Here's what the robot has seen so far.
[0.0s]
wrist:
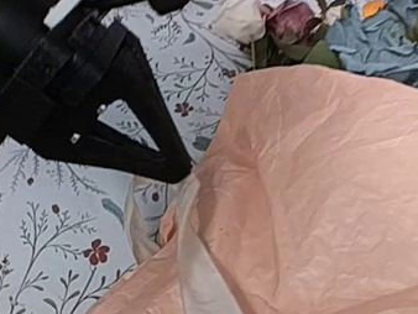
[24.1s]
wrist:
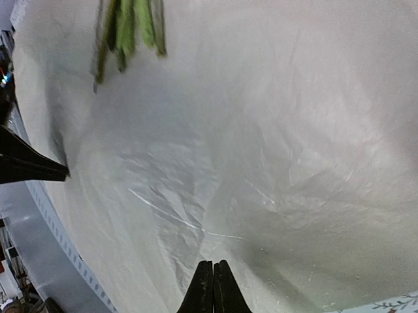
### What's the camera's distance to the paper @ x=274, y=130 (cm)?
8.5 centimeters

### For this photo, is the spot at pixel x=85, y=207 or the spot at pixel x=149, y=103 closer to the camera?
the spot at pixel x=149, y=103

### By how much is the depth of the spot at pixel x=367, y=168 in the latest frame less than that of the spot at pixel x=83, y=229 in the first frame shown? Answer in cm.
22.7 centimeters

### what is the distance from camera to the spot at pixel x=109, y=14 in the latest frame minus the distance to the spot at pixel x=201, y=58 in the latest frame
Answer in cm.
2.1 centimeters

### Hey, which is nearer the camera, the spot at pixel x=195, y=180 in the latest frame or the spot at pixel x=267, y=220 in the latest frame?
the spot at pixel x=267, y=220 in the latest frame

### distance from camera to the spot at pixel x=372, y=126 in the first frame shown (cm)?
20.3 centimeters

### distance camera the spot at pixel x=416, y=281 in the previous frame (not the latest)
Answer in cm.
15.0 centimeters

